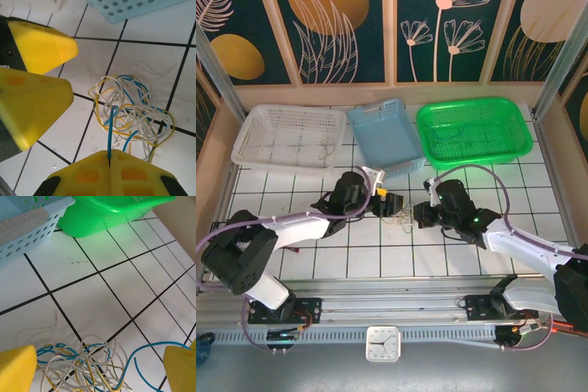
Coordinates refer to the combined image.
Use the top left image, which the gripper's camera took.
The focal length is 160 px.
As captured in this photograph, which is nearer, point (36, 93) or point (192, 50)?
point (36, 93)

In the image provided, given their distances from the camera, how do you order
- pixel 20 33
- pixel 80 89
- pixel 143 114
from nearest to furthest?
pixel 20 33 → pixel 143 114 → pixel 80 89

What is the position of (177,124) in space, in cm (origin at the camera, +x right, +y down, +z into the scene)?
(8.9, 3.0, 17.5)

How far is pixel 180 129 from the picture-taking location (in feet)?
0.563

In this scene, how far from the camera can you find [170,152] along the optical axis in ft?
0.563

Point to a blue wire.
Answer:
(109, 134)

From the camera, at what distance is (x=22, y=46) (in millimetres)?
143

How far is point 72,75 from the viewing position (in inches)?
11.11

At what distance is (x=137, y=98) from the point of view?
0.680ft

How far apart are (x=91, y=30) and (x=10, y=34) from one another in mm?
176

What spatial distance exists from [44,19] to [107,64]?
0.230m

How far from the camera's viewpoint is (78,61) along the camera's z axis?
284mm

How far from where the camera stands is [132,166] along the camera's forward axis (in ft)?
0.231

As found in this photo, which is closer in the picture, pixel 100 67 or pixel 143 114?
pixel 143 114

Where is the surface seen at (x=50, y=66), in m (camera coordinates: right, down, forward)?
(-0.048, -0.031, 0.164)

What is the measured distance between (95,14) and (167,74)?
180 millimetres

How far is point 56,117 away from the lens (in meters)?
0.090
